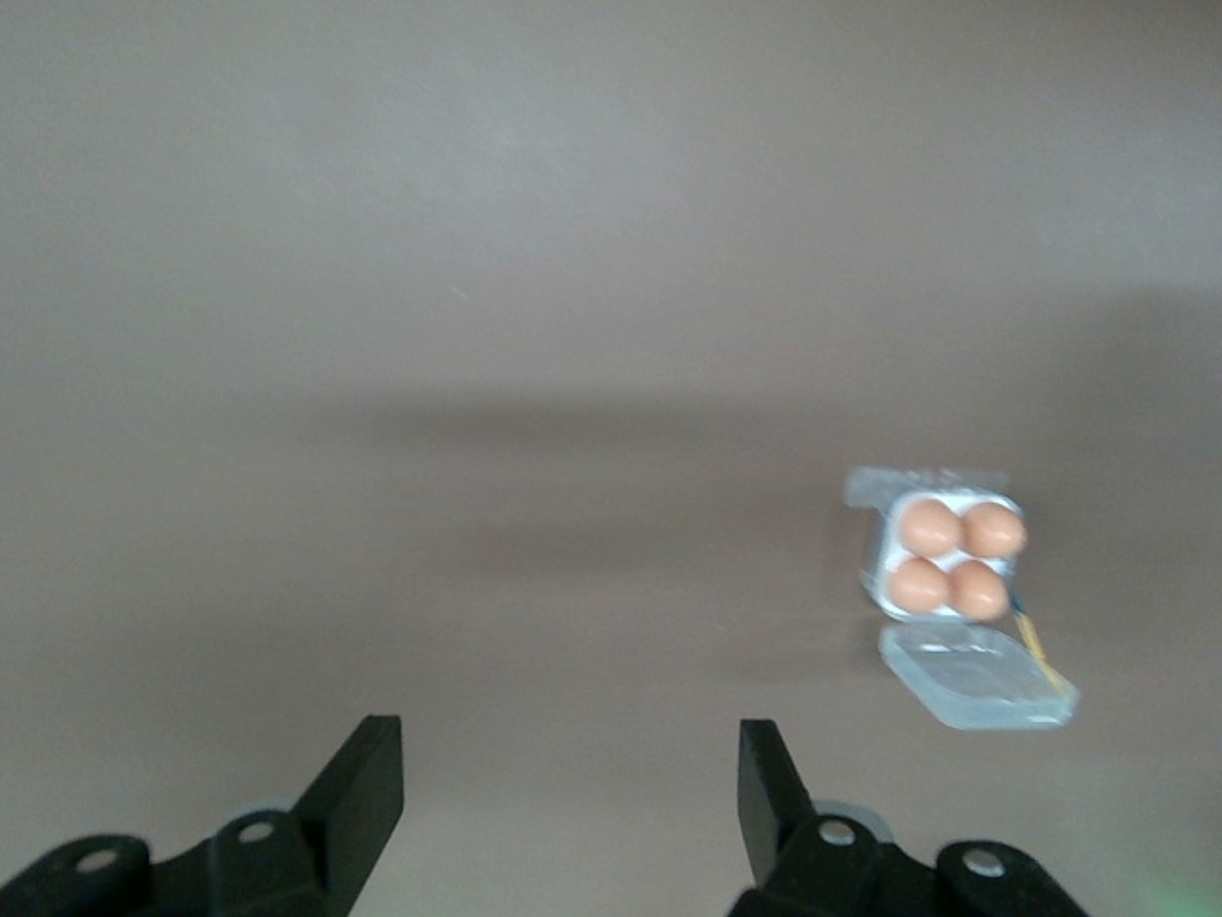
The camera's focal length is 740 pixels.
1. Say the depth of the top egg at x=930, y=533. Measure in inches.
Approximately 20.5 in.
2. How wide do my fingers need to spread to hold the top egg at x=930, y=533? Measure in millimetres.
Approximately 42 mm.
